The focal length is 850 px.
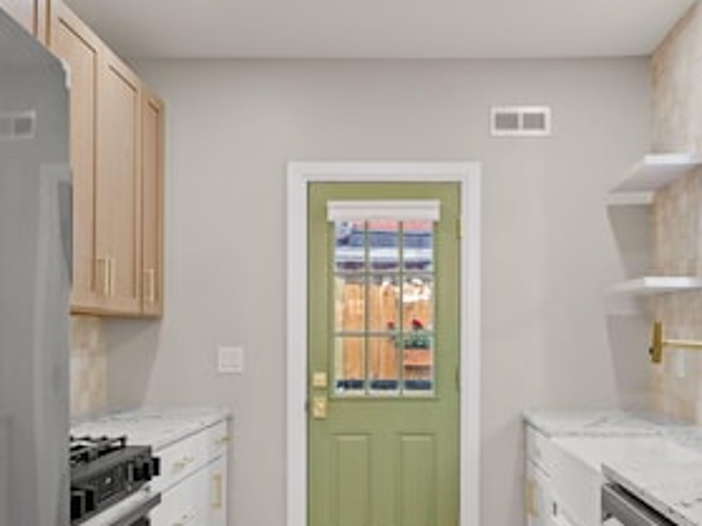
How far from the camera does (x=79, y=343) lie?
3.89m

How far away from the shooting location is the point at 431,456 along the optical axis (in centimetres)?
413

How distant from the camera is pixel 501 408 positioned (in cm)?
410

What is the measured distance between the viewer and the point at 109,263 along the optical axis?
3.45 m

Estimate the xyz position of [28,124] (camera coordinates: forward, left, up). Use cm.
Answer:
(127, 46, 20)

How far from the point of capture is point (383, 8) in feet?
11.9

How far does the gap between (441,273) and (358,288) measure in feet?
1.38

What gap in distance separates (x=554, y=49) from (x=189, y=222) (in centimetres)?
194

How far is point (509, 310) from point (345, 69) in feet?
4.72

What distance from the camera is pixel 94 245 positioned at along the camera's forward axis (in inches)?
129

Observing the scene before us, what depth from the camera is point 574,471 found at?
9.31 ft

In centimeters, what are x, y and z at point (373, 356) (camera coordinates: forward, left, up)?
(420, -12, -47)

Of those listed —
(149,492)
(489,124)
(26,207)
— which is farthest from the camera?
(489,124)

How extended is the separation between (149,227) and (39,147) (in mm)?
2764

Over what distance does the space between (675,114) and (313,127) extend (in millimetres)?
1696

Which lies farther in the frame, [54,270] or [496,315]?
[496,315]

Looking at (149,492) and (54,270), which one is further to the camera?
(149,492)

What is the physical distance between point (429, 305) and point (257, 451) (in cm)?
112

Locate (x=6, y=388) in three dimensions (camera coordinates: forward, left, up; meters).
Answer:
(1.16, 0.47, -0.17)

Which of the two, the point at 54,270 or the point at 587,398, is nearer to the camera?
the point at 54,270

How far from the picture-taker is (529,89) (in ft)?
13.8

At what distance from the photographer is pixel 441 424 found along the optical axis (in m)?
4.14

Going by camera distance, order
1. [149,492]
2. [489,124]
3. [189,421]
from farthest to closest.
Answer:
[489,124] → [189,421] → [149,492]
